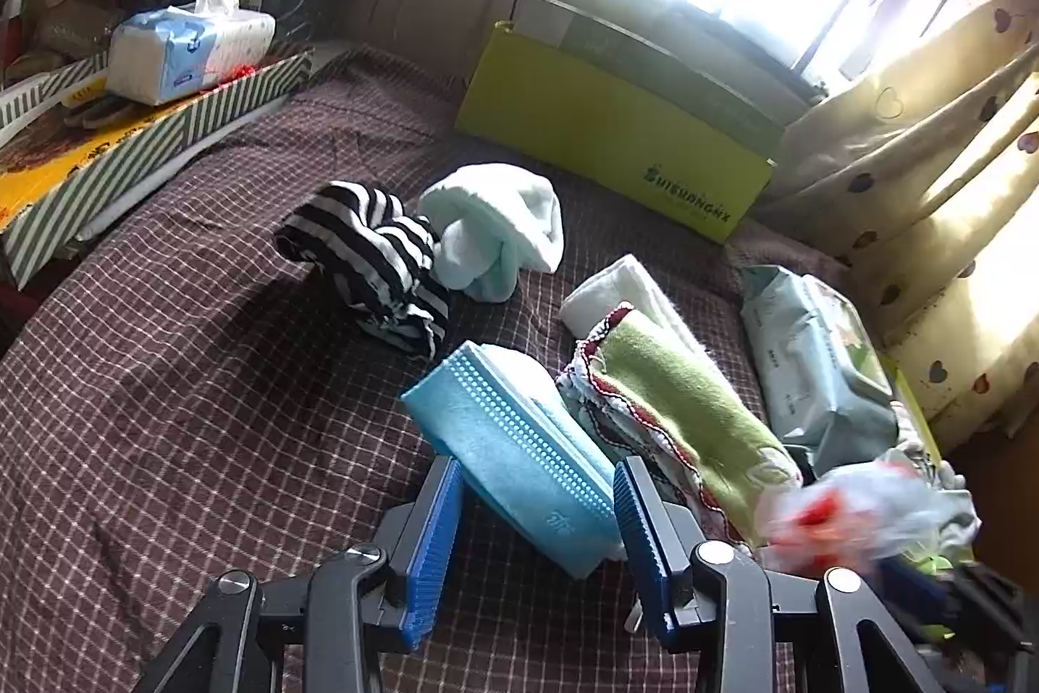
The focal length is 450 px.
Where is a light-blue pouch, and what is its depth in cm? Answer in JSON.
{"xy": [515, 450], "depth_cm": 13.2}
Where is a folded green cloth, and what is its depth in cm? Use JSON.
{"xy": [681, 421], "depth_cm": 16.5}
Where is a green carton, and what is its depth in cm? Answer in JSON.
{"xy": [609, 132], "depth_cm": 33.0}
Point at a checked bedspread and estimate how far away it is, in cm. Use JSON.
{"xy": [174, 412], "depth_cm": 11.4}
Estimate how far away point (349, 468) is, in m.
0.138
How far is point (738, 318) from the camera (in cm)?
31.1
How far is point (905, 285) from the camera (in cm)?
57.8
